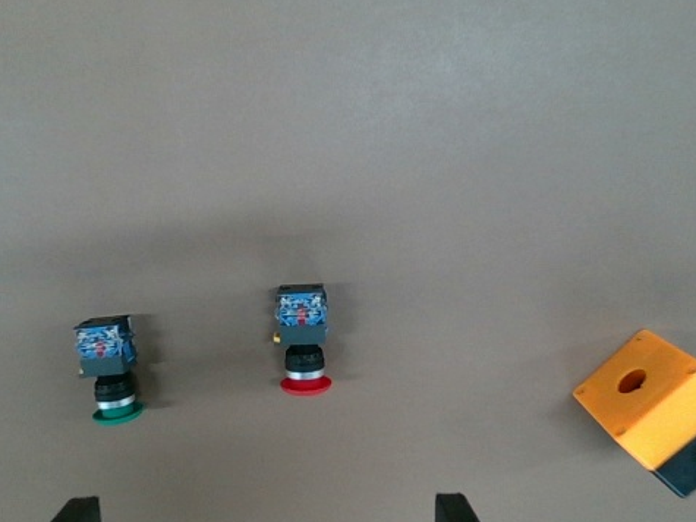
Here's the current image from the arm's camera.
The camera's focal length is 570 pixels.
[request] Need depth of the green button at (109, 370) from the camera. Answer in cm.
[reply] 40.0
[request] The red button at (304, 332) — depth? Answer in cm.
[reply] 39.8
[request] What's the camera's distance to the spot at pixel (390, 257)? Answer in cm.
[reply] 41.6
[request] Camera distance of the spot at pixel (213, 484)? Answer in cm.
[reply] 45.1
